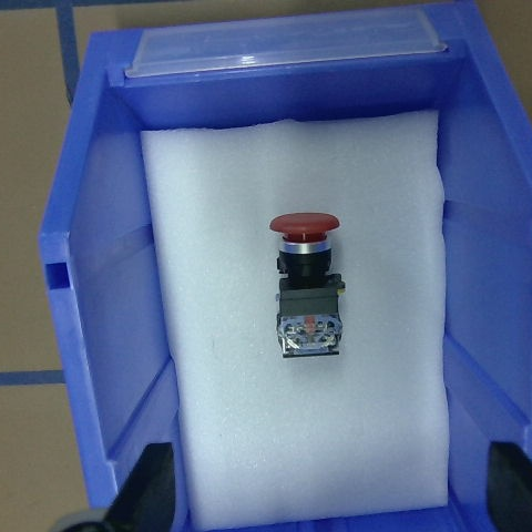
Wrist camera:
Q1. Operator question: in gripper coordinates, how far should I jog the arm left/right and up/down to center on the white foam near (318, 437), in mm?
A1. right: 1 mm / down: 71 mm

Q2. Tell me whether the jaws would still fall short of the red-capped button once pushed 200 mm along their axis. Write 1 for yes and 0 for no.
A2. 0

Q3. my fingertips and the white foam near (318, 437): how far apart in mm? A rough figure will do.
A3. 179 mm

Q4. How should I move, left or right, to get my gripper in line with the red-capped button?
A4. left

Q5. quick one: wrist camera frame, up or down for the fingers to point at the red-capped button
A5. up

